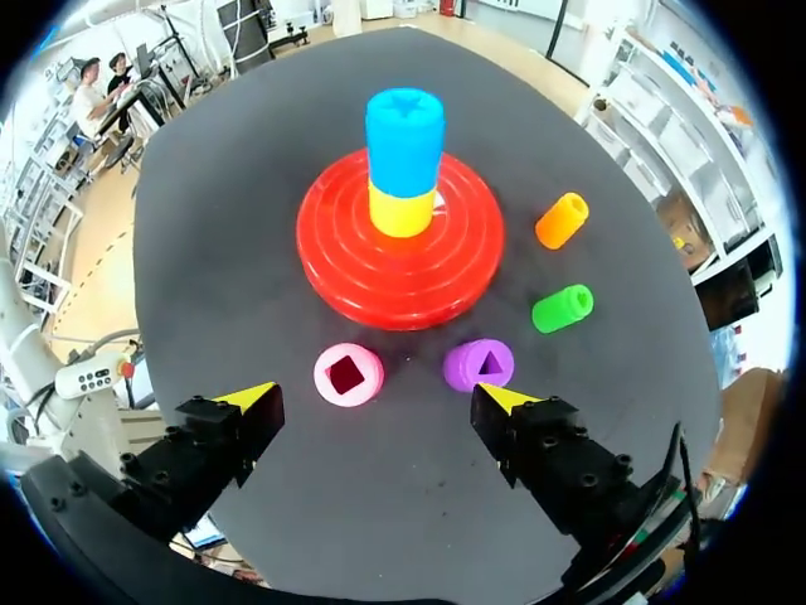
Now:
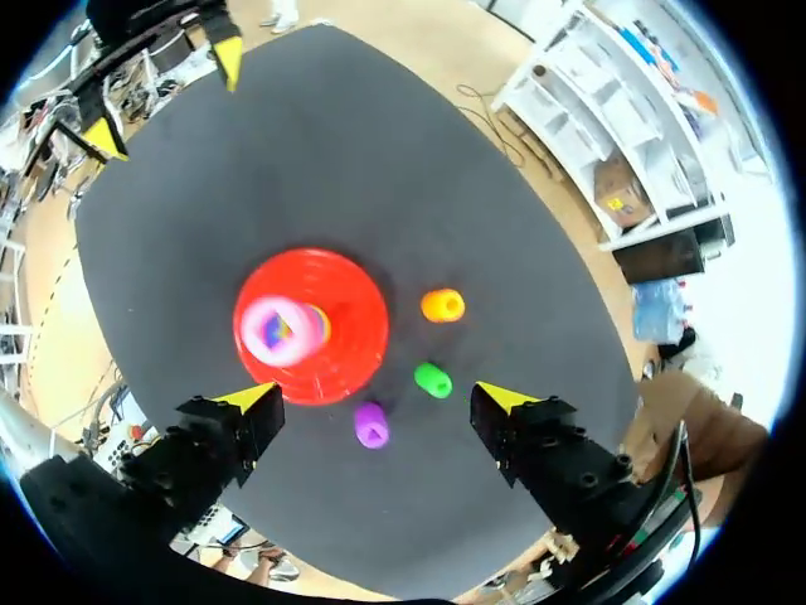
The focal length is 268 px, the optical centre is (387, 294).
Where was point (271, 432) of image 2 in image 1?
on the gripper
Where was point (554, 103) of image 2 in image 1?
[617, 139]
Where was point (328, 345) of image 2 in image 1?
[426, 232]
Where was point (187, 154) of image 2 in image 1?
[284, 88]
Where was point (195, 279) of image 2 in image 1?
[266, 171]
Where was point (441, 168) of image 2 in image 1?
[537, 125]
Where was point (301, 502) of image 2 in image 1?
[312, 504]
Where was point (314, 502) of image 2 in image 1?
[333, 509]
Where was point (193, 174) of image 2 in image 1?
[288, 99]
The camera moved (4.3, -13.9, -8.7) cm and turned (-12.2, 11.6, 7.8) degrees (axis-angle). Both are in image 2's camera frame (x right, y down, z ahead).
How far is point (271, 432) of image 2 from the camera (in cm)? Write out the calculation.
Match in image 1: it moves with the camera, so can't triangulate
Depth by eye ≈ 8.7 cm
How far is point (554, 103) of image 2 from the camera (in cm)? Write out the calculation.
Match in image 1: (617, 139)
Lens distortion: too large to triangulate
Depth by eye ≈ 90.9 cm
